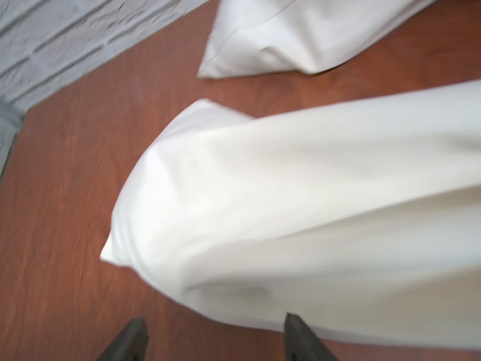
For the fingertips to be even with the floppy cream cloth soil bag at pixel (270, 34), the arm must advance 0.21 m.
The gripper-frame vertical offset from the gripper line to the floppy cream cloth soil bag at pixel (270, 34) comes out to 0.13 m up.
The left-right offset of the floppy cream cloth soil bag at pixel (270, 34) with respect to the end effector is 0.05 m to the right.
